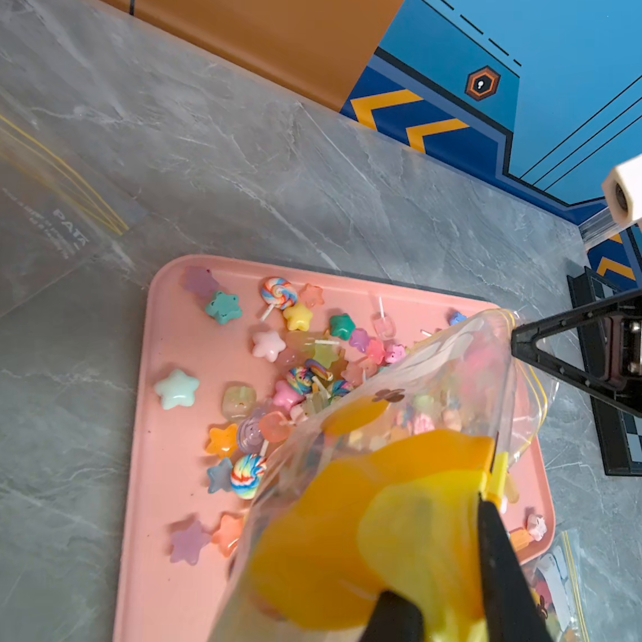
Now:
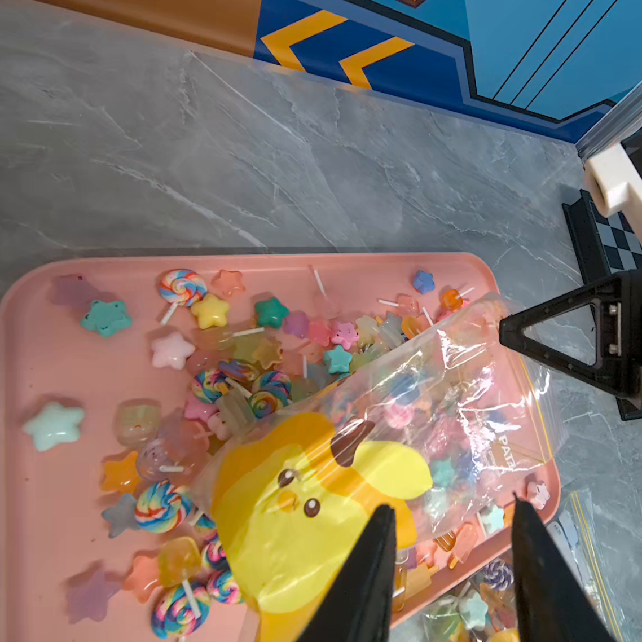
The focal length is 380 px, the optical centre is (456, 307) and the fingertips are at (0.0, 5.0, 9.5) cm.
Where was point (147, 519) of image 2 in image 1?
[240, 484]
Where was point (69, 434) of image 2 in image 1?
[188, 399]
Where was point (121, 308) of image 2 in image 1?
[236, 302]
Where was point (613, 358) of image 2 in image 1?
[633, 377]
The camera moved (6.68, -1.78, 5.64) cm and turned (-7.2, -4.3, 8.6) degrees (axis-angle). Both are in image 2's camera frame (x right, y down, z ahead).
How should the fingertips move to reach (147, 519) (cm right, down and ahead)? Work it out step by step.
Same point in image 1: (240, 484)
Lens distortion: small
Corrected for the turn = (240, 484) rotated by (7.2, 4.3, -8.6) degrees = (309, 449)
Shift in x = 309 − 147 = 162 px
Pixels from centre = 309 − 456 = -147 px
Depth = (focal length × move right − pixels from centre × move ahead) ÷ shift = (380 × 6.68 − (-147) × 5.64) ÷ 162 = (2538.4 − (-829.08)) ÷ 162 = 3367.48 ÷ 162 = 20.8 cm
Right of the camera ≈ -17.0 cm
Down from the camera ≈ 10.9 cm
From the fingertips = (right, down, depth) − fingertips = (-17.0, 10.9, 20.8) − (0.0, 5.0, 9.5) = (-17.0, 5.9, 11.3) cm
Is that point where the fingertips would close? no
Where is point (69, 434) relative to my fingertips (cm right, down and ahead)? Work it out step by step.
Same point in image 1: (188, 399)
Lens distortion: small
Corrected for the turn = (188, 399) rotated by (7.2, 4.3, -8.6) degrees = (247, 381)
Shift in x = 247 − 69 = 178 px
Pixels from centre = 247 − 456 = -209 px
Depth = (focal length × move right − pixels from centre × move ahead) ÷ shift = (380 × 6.68 − (-209) × 5.64) ÷ 178 = (2538.4 − (-1178.76)) ÷ 178 = 3717.16 ÷ 178 = 20.9 cm
Right of the camera ≈ -21.4 cm
Down from the camera ≈ 6.6 cm
From the fingertips = (right, down, depth) − fingertips = (-21.4, 6.6, 20.9) − (0.0, 5.0, 9.5) = (-21.4, 1.6, 11.4) cm
Is that point where the fingertips would close? no
